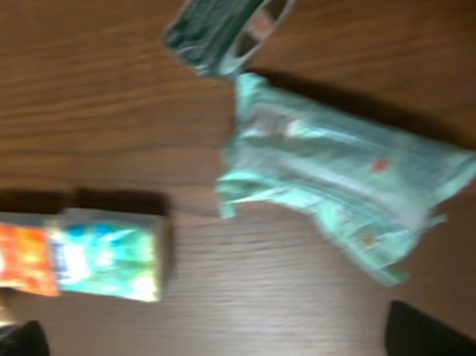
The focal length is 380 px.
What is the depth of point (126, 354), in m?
0.300
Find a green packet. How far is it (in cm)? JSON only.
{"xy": [318, 162], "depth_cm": 18.8}
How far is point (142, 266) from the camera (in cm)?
23.7
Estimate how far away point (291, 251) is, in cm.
23.9
